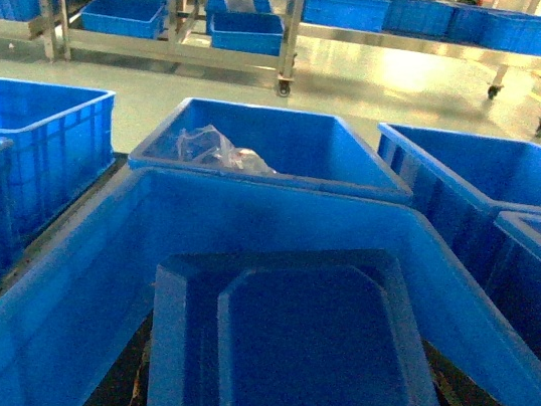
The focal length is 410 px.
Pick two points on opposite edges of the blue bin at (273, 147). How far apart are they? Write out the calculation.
Physical size: about 34.3 cm
Edges: (154, 131), (383, 162)
Apparent size = sqrt((383 - 154)^2 + (162 - 131)^2) = 231 px
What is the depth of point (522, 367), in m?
0.24
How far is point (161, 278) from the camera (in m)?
0.07
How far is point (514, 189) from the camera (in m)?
0.89
